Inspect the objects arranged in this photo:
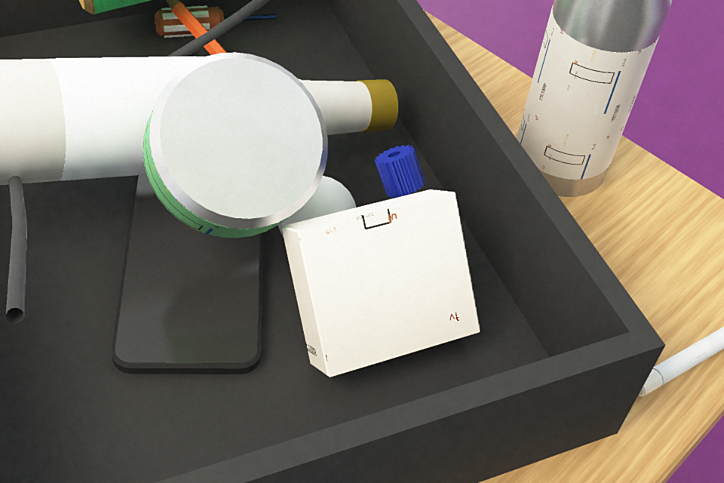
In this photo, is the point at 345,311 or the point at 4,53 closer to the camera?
the point at 345,311

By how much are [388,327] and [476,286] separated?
8.0cm

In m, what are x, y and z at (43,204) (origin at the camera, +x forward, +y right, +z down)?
(0.546, -0.176, -0.020)

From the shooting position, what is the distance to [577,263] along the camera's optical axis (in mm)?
458

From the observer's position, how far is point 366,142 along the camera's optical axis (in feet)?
1.972

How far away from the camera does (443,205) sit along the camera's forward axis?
0.476 meters

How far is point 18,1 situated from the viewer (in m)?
0.623

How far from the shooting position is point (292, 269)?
479 millimetres

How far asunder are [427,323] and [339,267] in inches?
2.12

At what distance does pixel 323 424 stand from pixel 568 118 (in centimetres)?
21.8

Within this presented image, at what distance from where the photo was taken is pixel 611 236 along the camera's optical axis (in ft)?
1.872

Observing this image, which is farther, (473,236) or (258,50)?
(258,50)

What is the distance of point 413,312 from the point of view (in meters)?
0.476

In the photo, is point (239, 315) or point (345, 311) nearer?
point (345, 311)

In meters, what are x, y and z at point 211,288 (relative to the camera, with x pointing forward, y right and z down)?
(0.507, -0.077, 0.024)

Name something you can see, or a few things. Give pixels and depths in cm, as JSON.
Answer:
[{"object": "gear", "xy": [400, 171], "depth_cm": 49.6}, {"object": "can", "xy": [234, 145], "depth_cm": 45.7}]

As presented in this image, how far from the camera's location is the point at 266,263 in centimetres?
53.2

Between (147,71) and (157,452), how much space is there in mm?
185
